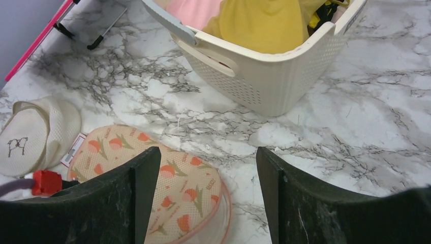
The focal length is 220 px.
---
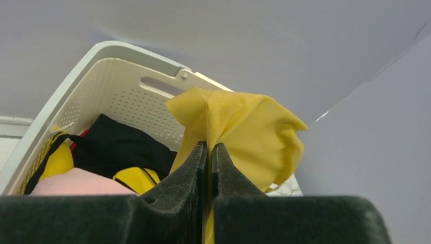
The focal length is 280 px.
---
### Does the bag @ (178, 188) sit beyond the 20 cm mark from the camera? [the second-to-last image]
yes

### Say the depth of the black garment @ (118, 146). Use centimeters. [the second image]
42.2 cm

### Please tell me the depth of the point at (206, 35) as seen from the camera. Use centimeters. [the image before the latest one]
24.6 cm

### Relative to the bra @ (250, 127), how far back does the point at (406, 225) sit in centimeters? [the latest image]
35.9 cm

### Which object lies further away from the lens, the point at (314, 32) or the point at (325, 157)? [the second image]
the point at (325, 157)

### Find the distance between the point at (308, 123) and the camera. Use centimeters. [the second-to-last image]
38.1 cm

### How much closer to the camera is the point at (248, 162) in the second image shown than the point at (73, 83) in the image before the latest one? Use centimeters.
36.2 cm

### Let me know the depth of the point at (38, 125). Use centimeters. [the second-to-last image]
46.2 cm

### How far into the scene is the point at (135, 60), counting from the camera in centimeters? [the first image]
52.0 cm

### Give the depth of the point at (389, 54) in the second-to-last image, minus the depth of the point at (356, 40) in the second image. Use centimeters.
-11.1 cm

